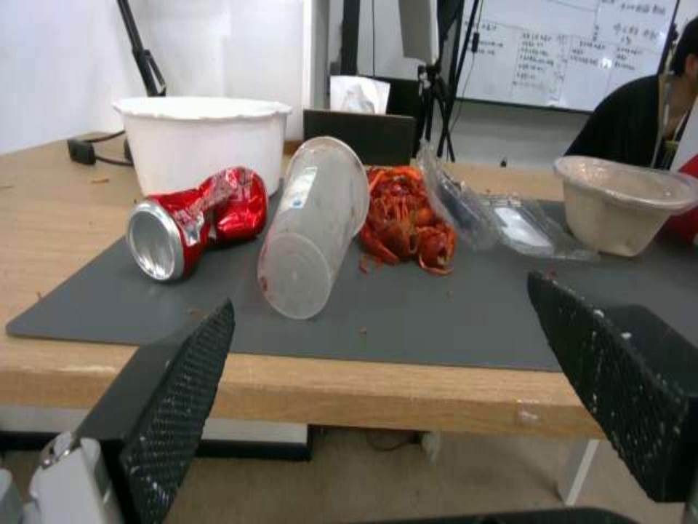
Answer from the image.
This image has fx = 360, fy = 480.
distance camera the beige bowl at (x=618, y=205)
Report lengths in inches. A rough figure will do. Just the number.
16

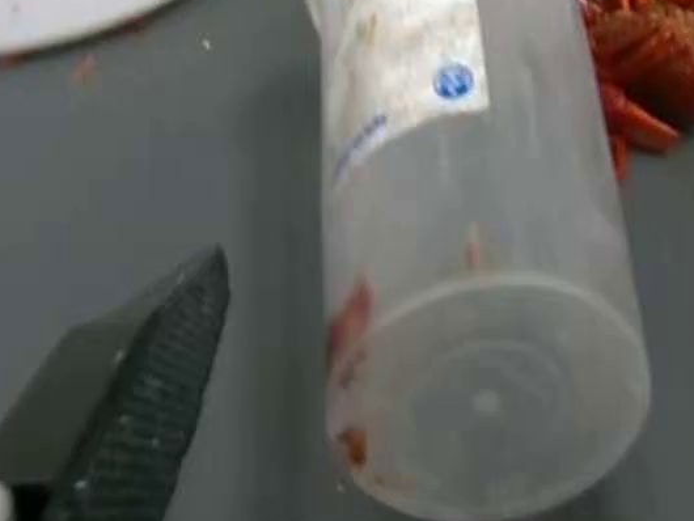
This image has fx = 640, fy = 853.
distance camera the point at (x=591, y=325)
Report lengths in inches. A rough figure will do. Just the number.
4

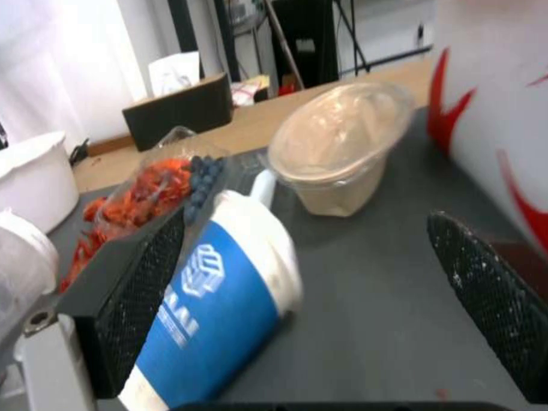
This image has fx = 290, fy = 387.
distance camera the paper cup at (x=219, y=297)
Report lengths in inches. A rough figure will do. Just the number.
8

